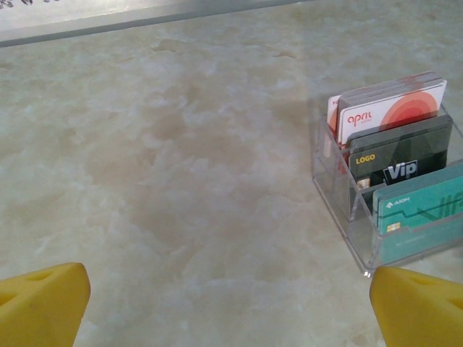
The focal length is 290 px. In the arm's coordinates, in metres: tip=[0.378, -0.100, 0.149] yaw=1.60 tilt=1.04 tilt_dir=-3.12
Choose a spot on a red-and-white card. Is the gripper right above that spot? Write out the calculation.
Red-and-white card: at (394, 108)
Where the gripper would land: (227, 324)
Gap right in the image ≈ 0.125 m
Gap up in the image ≈ 0.136 m
Image right, in the arm's axes = (cos(yaw), sin(yaw)) = (cos(1.60), sin(1.60)) = (-0.029, 1.000)
Image up, in the arm's axes = (-sin(yaw), cos(yaw)) = (-1.000, -0.029)
Move = gap right * image right + gap up * image up = 0.125 * (-0.029, 1.000) + 0.136 * (-1.000, -0.029) = (-0.140, 0.121) m
Target = tip + move = (0.378, -0.100) + (-0.140, 0.121) = (0.238, 0.021) m
Distance to move = sqrt((-0.140)^2 + 0.121^2) = 0.185 m
Lined up (within 0.02 m)? 0.185 >= 0.02, so no
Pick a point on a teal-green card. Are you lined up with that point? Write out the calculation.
Teal-green card: at (423, 209)
Where the gripper would land: (227, 324)
Gap right in the image ≈ 0.143 m
Gap up in the image ≈ 0.071 m
Image right, in the arm's axes = (cos(yaw), sin(yaw)) = (cos(1.60), sin(1.60)) = (-0.029, 1.000)
Image up, in the arm's axes = (-sin(yaw), cos(yaw)) = (-1.000, -0.029)
Move = gap right * image right + gap up * image up = 0.143 * (-0.029, 1.000) + 0.071 * (-1.000, -0.029) = (-0.075, 0.141) m
Target = tip + move = (0.378, -0.100) + (-0.075, 0.141) = (0.303, 0.041) m
Distance to move = sqrt((-0.075)^2 + 0.141^2) = 0.160 m
Lined up (within 0.02 m)? 0.160 >= 0.02, so no
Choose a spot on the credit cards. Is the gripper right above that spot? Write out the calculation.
Credit cards: at (398, 158)
Where the gripper would land: (227, 324)
Gap right in the image ≈ 0.128 m
Gap up in the image ≈ 0.105 m
Image right, in the arm's axes = (cos(yaw), sin(yaw)) = (cos(1.60), sin(1.60)) = (-0.029, 1.000)
Image up, in the arm's axes = (-sin(yaw), cos(yaw)) = (-1.000, -0.029)
Move = gap right * image right + gap up * image up = 0.128 * (-0.029, 1.000) + 0.105 * (-1.000, -0.029) = (-0.109, 0.125) m
Target = tip + move = (0.378, -0.100) + (-0.109, 0.125) = (0.269, 0.025) m
Distance to move = sqrt((-0.109)^2 + 0.125^2) = 0.166 m
Lined up (within 0.02 m)? 0.166 >= 0.02, so no
